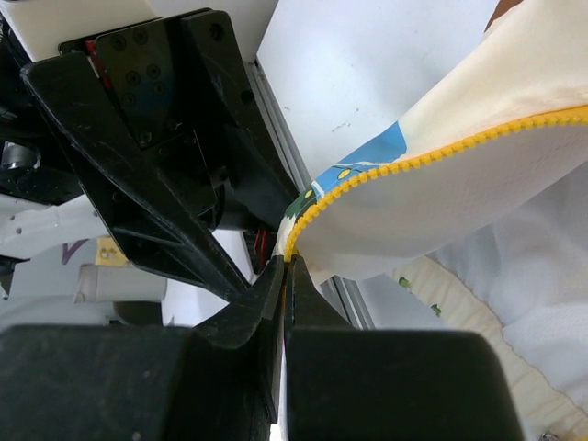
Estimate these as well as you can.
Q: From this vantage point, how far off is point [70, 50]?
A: 13.7 cm
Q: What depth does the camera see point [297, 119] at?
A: 42.4 cm
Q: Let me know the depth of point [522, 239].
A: 19.3 cm
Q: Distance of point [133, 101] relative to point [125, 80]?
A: 0.9 cm
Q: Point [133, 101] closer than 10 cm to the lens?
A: no
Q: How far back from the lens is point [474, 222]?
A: 16.1 cm
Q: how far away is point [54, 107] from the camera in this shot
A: 12.8 cm
